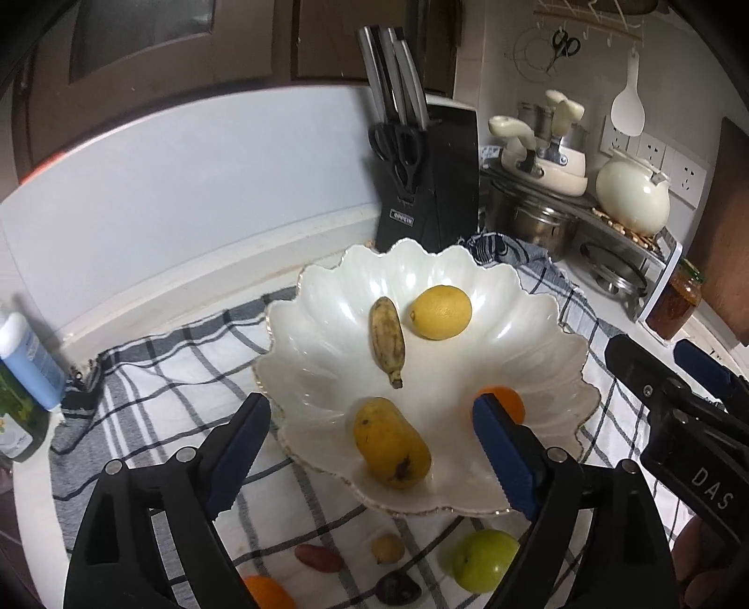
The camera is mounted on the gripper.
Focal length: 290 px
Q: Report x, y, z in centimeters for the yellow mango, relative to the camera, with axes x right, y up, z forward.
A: [1.3, -7.9, 17.0]
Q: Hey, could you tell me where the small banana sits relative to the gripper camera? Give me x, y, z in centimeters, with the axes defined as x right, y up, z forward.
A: [1.5, -2.1, 26.3]
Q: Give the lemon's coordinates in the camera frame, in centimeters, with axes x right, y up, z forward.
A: [6.8, 0.6, 27.3]
